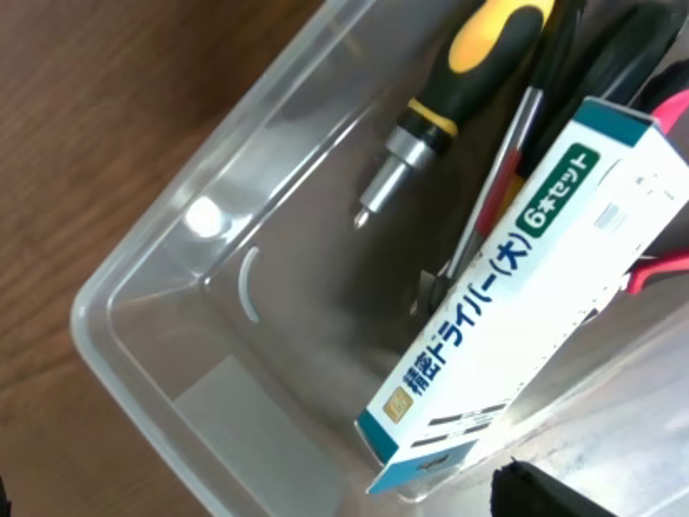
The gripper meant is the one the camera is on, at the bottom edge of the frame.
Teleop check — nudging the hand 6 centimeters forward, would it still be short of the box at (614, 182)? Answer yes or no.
yes
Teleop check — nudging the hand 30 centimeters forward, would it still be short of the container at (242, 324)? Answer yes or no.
no
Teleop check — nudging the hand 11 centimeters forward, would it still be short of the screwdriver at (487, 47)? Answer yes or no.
yes
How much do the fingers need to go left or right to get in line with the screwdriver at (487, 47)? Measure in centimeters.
8.5 to the right
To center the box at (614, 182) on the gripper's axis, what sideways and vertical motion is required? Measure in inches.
3.9 to the right, then 1.4 up
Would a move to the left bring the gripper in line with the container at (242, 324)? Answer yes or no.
yes
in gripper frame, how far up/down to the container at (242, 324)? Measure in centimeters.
6.3 down
